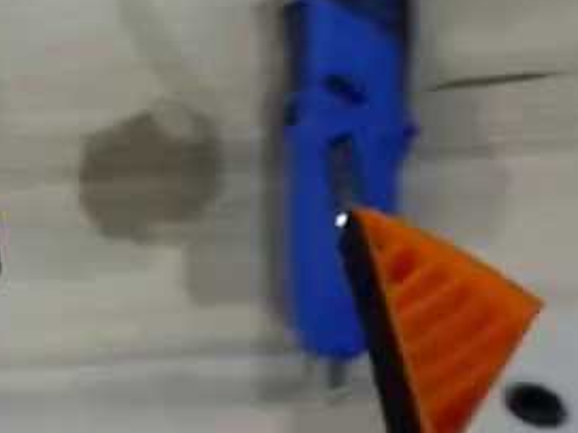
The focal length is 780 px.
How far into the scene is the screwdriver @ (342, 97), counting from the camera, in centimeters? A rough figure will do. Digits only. 32
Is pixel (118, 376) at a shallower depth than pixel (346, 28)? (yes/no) No
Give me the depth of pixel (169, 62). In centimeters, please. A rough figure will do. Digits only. 35
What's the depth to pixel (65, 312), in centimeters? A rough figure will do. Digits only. 36
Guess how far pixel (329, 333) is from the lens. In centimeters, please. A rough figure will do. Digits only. 33
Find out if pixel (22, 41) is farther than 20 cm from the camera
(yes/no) Yes
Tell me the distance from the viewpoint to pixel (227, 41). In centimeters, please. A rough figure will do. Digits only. 35
